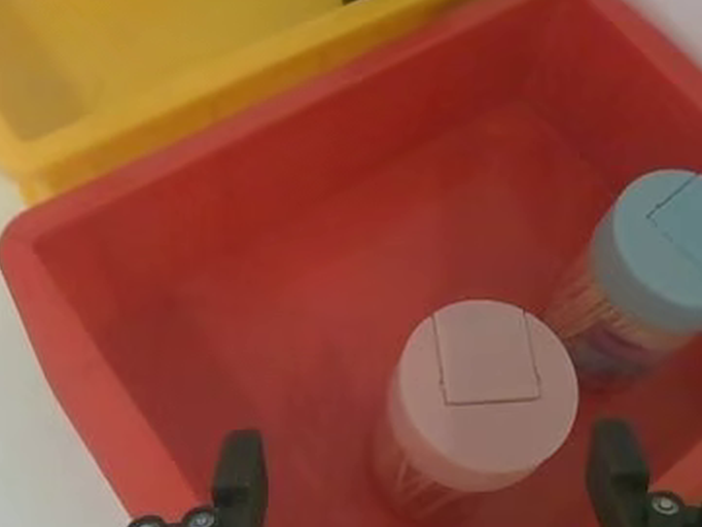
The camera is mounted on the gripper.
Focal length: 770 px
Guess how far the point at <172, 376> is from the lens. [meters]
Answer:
0.280 m
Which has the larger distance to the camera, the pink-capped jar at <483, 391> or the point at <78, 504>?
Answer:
the point at <78, 504>
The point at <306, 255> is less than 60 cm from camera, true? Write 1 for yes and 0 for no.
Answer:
1
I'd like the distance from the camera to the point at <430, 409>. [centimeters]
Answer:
19.7 cm
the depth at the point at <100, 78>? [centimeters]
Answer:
33.7 cm
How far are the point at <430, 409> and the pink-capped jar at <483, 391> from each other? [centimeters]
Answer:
1.5 cm
